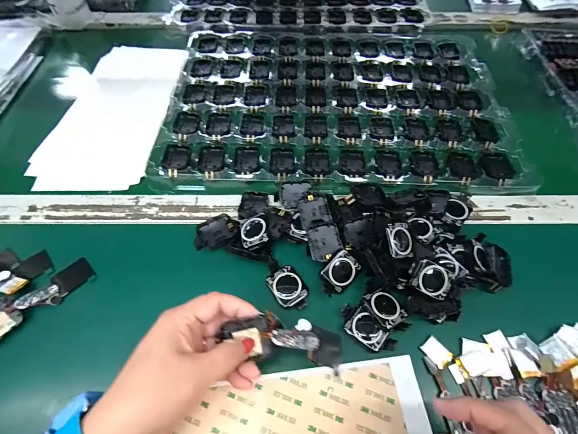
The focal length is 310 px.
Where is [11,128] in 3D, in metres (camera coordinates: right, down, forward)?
(-0.433, -0.138, 0.492)

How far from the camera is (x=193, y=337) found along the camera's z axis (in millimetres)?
237

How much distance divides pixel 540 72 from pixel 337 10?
0.37 m

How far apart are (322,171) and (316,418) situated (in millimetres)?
266

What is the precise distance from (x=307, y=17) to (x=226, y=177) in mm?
394

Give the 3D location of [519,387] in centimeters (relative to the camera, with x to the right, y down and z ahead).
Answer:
(20.4, 15.1, 27.9)

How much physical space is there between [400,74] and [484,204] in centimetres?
25.8

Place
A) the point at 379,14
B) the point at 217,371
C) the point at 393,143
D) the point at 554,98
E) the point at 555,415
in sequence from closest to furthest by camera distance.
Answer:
the point at 217,371, the point at 555,415, the point at 393,143, the point at 554,98, the point at 379,14

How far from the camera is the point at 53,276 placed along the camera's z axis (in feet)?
1.10

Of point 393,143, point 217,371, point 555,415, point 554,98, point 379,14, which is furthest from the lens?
point 379,14

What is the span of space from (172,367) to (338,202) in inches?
9.59

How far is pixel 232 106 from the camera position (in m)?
0.47

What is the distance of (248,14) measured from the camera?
0.60 metres

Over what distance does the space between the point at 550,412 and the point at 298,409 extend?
0.21 m

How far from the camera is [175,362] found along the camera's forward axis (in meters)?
0.21

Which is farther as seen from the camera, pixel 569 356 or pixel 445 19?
pixel 445 19

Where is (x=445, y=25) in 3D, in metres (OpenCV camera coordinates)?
(0.293, -0.359, 0.590)

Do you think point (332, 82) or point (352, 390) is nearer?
point (352, 390)

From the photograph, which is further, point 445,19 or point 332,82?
point 445,19

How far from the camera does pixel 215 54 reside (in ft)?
1.75

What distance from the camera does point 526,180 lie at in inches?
15.52

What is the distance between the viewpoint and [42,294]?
316 millimetres

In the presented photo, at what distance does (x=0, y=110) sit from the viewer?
0.48 meters
